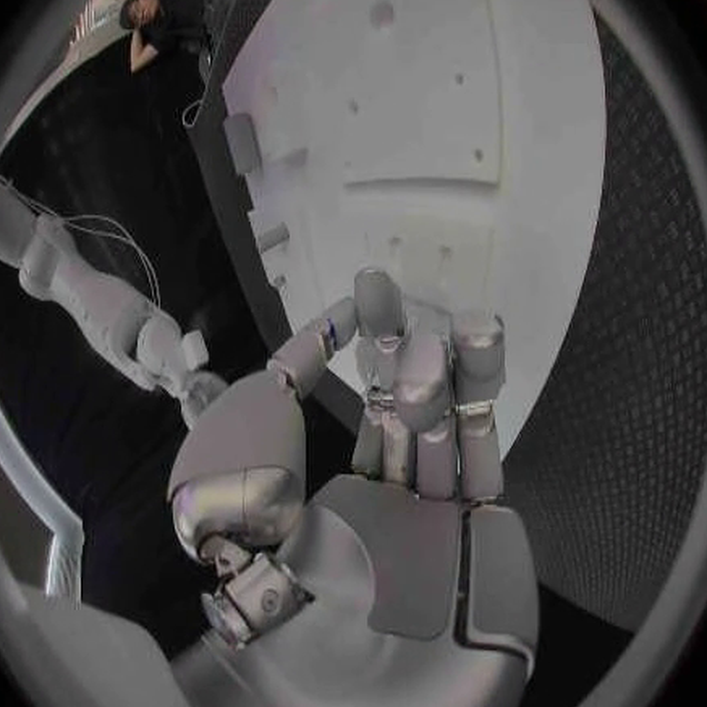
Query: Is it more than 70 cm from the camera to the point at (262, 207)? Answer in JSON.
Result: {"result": false}
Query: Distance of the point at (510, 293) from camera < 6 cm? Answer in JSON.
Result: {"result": false}
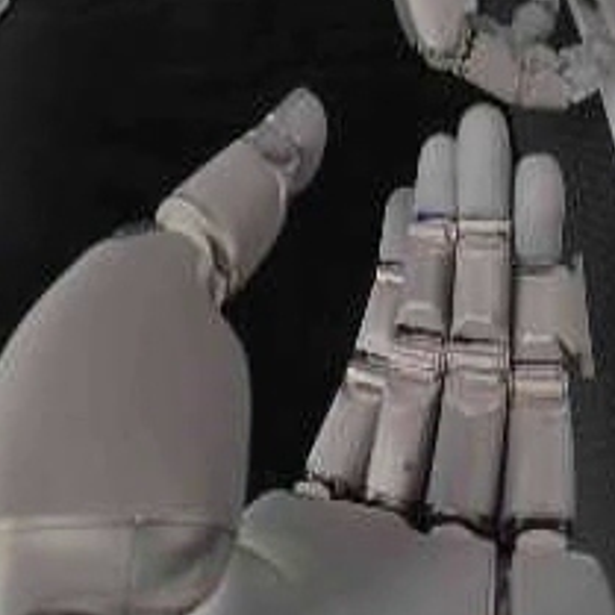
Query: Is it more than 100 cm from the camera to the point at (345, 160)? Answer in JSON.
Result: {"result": false}
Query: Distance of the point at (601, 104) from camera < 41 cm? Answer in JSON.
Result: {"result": true}
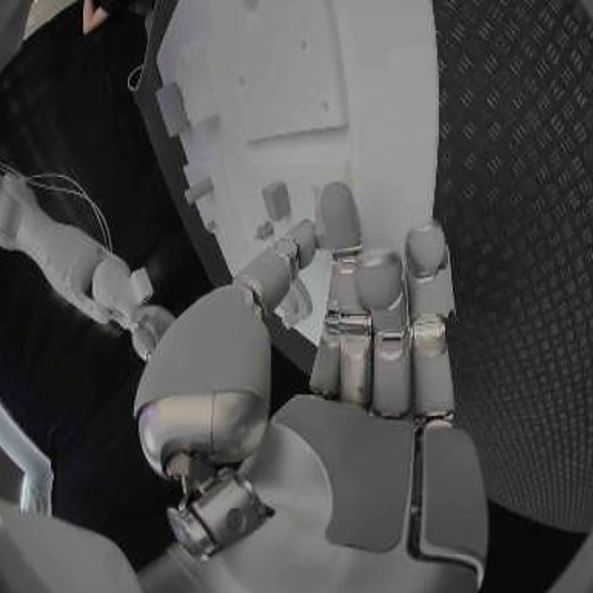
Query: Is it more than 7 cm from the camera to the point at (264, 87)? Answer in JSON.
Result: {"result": true}
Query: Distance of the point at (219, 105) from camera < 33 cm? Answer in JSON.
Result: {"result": true}
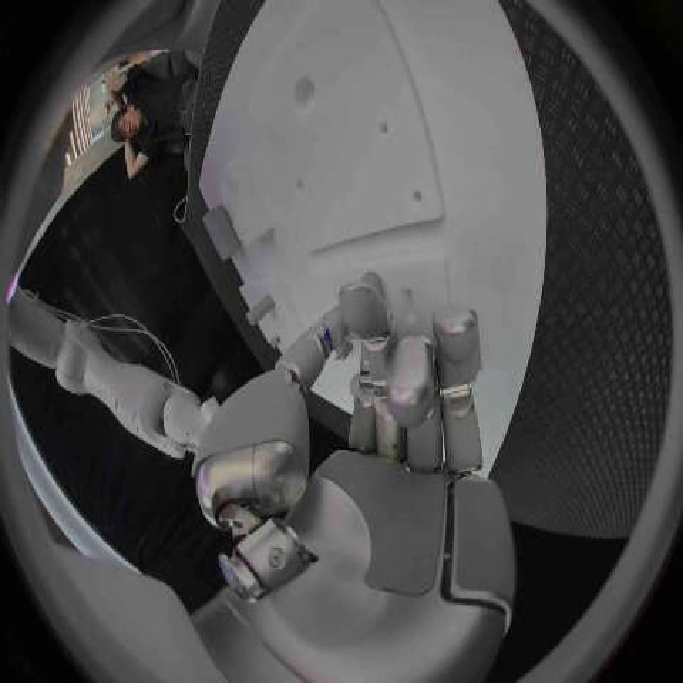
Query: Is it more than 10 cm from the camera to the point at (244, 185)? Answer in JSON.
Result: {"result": true}
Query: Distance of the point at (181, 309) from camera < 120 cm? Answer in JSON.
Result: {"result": true}
